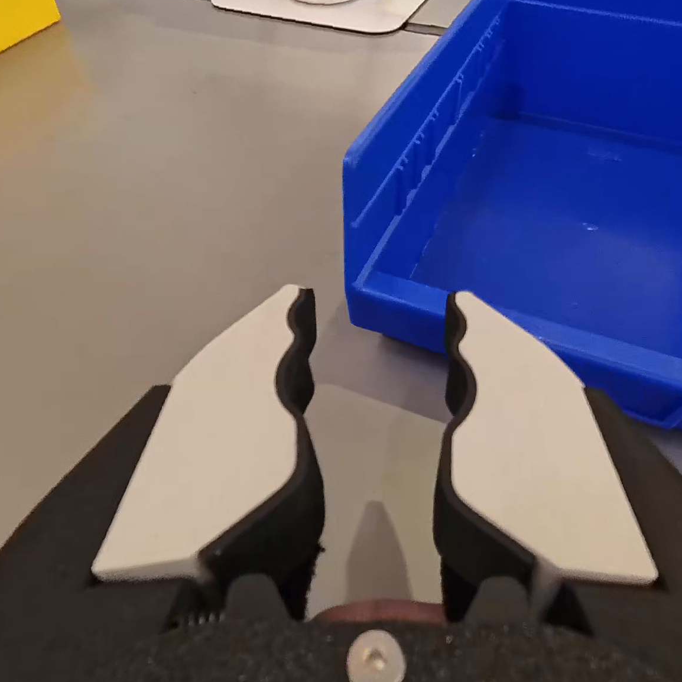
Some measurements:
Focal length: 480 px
Seen from the camera, the spot at (584, 519) lies at a depth of 6.5 cm.
When the spot at (3, 93) and the spot at (354, 473) are compared by camera distance, the farther is the spot at (3, 93).
Looking through the camera, the spot at (395, 292) is about 19.8 cm away.
The spot at (604, 499) sits 6.8 cm from the camera.
The spot at (354, 473) lies at a distance from the spot at (395, 292) of about 7.9 cm.
The spot at (484, 129) lies at roughly 35.9 cm from the camera.
The camera sees the spot at (580, 46) at a depth of 32.9 cm.
